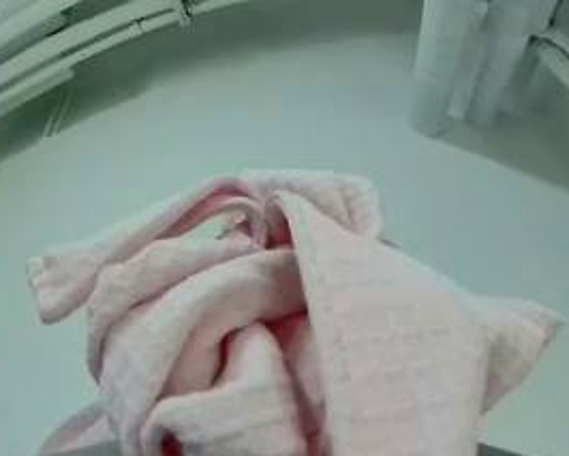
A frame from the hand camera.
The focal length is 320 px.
Input: Give me the depth of the point at column 116, row 13. Answer in a sentence.
Output: The depth of the point at column 116, row 13 is 1.21 metres.
Input: what depth is the point at column 512, row 219 at
Answer in a sentence.
Output: The camera is separated from the point at column 512, row 219 by 0.85 metres.
Input: the camera and the point at column 482, row 204 less than 0.4 metres apart? True or false?
Output: False.
Input: Is the point at column 351, row 103 more distant from the camera than 2 metres? True or false?
Output: False.
Input: Work out how far the point at column 480, row 120 is from the camera's viewpoint. Answer in a sentence.
Output: From where the picture was taken, the point at column 480, row 120 is about 1.00 metres away.
Input: For this image, determine the depth of the point at column 324, row 165. Answer in a sentence.
Output: The depth of the point at column 324, row 165 is 1.00 metres.
